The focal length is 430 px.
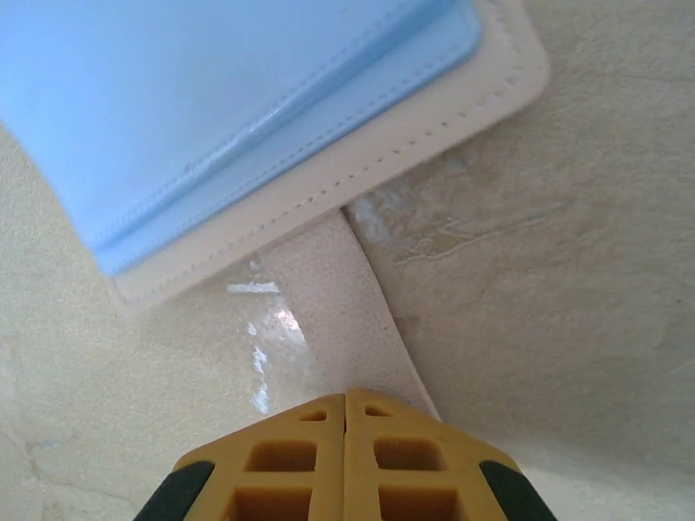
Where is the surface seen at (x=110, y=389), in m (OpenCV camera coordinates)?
(-0.071, 0.040, 0.128)

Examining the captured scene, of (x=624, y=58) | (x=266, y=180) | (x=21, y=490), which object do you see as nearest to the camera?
(x=624, y=58)

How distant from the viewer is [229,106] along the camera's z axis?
0.271 ft

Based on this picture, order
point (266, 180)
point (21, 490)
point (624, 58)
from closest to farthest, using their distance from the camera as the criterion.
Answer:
point (624, 58), point (266, 180), point (21, 490)

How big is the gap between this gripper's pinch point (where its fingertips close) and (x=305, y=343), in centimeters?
1.8

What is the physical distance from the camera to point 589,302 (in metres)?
0.07

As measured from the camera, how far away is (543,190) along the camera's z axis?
72 mm

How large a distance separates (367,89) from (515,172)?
2.9cm

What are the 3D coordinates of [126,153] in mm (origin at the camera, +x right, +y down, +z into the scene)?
(-47, -23, 92)

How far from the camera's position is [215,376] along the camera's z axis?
111mm

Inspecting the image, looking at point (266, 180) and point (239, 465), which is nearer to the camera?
point (239, 465)

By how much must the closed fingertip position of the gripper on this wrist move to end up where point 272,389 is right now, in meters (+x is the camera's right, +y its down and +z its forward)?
(-0.019, -0.001, 0.012)

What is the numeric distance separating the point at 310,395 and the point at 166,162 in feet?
0.20

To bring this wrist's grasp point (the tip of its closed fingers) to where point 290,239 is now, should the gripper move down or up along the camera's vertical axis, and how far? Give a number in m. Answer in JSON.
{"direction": "up", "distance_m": 0.038}

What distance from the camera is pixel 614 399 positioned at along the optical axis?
0.08 metres

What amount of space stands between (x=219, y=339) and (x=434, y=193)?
0.211 ft

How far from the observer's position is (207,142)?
0.282 feet

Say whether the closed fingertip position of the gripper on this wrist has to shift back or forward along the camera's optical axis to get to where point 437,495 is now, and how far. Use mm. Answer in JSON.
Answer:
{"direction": "back", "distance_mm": 34}

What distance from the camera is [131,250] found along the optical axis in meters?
0.10

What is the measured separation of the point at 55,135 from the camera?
9.5cm

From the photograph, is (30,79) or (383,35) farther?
(30,79)

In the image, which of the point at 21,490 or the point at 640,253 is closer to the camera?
the point at 640,253

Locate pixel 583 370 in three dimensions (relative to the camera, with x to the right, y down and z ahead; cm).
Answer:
(4.4, 2.1, 7.9)

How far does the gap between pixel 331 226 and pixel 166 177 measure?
0.04 m

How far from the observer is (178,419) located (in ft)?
0.40

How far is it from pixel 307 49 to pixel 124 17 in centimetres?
3.9
